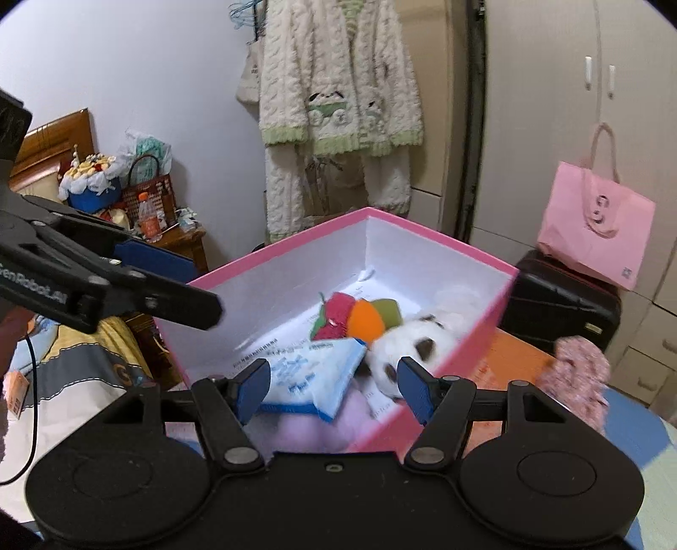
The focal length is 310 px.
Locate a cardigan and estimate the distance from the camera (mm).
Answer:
(339, 85), 763 mm

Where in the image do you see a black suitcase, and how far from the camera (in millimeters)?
(559, 305), 669 millimeters

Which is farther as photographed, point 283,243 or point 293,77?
point 293,77

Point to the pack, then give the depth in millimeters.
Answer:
(313, 372), 248 millimeters

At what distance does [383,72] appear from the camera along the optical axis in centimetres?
84.5

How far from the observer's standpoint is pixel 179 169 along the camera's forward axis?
1187 mm

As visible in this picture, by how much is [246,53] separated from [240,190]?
684 mm

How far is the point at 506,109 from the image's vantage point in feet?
2.33

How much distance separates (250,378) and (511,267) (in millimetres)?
269

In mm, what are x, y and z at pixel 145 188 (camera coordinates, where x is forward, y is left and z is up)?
(1011, 721, 404)

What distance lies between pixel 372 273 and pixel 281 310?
143mm

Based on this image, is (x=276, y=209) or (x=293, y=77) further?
(x=276, y=209)

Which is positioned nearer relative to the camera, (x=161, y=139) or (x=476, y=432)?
(x=476, y=432)

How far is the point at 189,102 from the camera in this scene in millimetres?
1064

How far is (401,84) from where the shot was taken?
0.85 metres

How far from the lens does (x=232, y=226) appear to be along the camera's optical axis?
1498mm

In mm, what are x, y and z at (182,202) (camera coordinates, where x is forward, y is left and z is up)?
(1265, 681, 412)

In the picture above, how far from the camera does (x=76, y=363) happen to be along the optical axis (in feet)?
1.97

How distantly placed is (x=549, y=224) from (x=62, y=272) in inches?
36.15

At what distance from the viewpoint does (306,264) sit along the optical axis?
358mm
